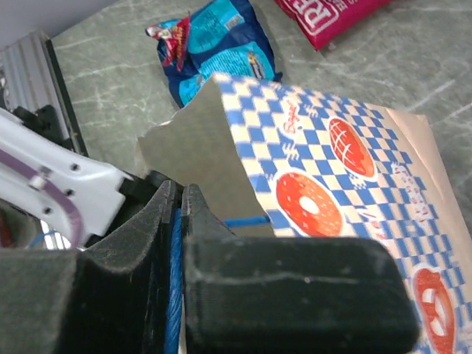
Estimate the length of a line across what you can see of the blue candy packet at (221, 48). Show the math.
Real span ≈ 16.6 cm
Edge pixels: (165, 71), (263, 32)
Span in pixels = √((263 - 165)² + (71 - 32)²) = 105 px
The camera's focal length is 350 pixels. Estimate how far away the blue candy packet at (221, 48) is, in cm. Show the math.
Depth = focal length · real span / span in pixels = 350 · 16.6 / 105 = 55.3 cm
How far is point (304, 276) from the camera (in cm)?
3.4
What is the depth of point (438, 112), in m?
0.47
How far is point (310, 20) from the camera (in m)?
0.52
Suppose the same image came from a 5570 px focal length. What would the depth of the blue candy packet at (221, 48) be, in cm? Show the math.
Depth = focal length · real span / span in pixels = 5570 · 16.6 / 105 = 880.6 cm
